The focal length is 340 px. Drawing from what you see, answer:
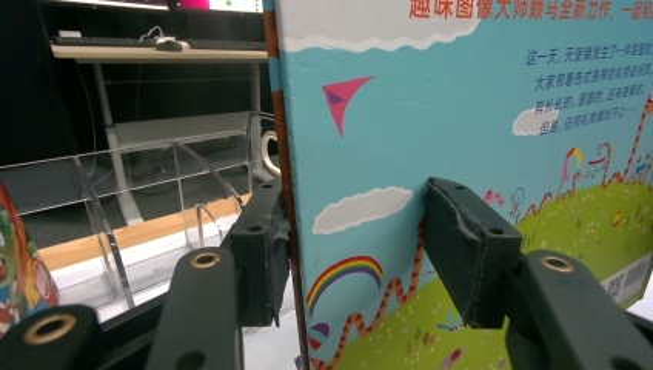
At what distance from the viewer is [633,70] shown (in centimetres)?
15.0

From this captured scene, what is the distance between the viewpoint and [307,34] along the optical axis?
68mm

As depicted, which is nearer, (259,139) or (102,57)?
(259,139)

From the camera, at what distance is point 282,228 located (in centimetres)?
8.1

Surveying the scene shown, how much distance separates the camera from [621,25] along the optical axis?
0.132m

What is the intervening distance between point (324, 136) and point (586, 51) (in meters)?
0.110

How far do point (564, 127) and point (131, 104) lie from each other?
6.174 feet

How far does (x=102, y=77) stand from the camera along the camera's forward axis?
1456 millimetres

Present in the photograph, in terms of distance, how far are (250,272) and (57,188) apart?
0.274 meters

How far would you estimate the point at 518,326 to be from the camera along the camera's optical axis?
6.3 cm

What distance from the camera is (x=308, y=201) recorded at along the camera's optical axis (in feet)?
0.255

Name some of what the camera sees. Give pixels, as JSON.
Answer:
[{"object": "clear acrylic rack", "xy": [156, 191]}]

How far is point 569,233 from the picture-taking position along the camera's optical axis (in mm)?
169

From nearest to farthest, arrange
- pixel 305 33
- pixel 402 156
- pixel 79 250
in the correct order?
pixel 305 33, pixel 402 156, pixel 79 250

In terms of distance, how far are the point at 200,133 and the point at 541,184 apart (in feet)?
6.307

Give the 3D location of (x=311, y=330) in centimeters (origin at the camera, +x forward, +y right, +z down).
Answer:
(8.7, -0.4, 3.8)

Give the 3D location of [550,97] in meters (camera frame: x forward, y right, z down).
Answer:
(0.116, 0.078, -0.031)

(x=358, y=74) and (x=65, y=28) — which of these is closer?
(x=358, y=74)
